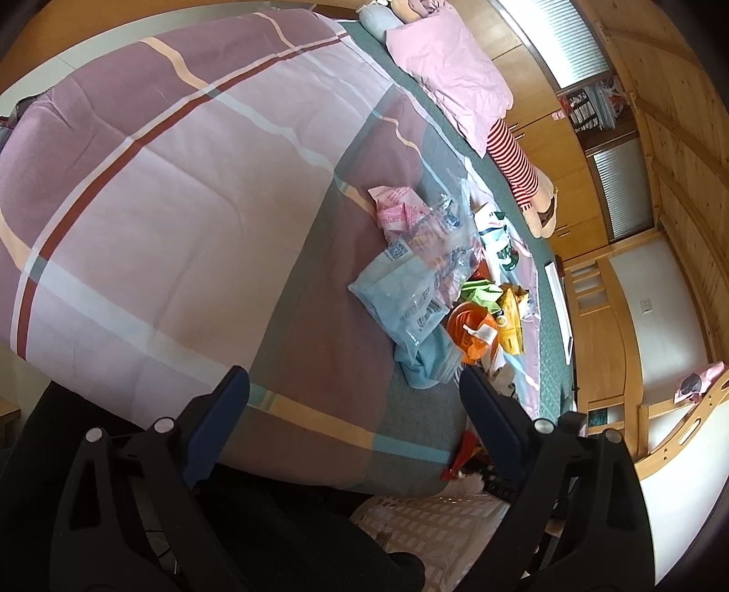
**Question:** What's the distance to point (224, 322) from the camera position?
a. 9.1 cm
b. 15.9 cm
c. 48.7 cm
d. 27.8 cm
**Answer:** b

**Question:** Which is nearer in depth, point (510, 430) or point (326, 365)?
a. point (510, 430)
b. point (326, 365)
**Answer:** a

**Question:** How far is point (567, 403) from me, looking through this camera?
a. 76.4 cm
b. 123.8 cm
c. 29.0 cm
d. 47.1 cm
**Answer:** a

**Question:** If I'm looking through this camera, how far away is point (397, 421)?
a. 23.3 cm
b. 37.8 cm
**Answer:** a

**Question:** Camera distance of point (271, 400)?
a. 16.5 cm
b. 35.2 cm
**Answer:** a

